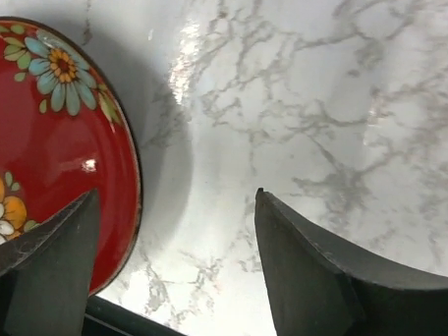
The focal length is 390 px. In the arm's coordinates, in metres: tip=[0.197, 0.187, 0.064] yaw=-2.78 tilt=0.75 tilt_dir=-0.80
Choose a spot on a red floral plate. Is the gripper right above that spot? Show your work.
Red floral plate: pixel (23, 129)
Going straight down, the gripper lands at: (213, 169)
Gap right in the image ~ -0.107 m
Gap up in the image ~ 0.018 m
Image right, in the arm's axes = (cos(yaw), sin(yaw)) = (cos(-2.78), sin(-2.78)) = (-0.935, -0.354)
Image up, in the arm's axes = (-sin(yaw), cos(yaw)) = (0.354, -0.935)
Move = gap right * image right + gap up * image up = -0.107 * (-0.935, -0.354) + 0.018 * (0.354, -0.935) = (0.106, 0.021) m
New position = tip + move = (0.197, 0.187) + (0.106, 0.021) = (0.303, 0.208) m
Length of the move = sqrt(0.106**2 + 0.021**2) = 0.108 m
Lined up (within 0.02 m)? 0.108 >= 0.02, so no
